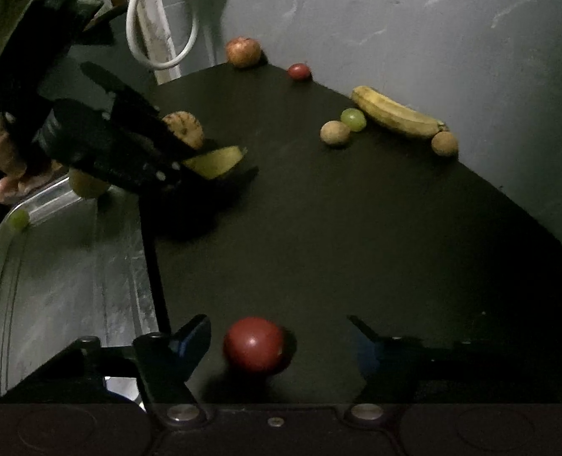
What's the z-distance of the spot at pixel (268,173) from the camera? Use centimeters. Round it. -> 29
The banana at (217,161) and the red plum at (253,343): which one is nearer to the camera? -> red plum
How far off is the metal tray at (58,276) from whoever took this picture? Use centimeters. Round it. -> 23
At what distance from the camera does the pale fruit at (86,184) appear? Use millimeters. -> 259
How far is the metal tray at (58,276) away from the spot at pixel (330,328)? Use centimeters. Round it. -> 24
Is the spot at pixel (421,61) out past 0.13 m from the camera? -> yes
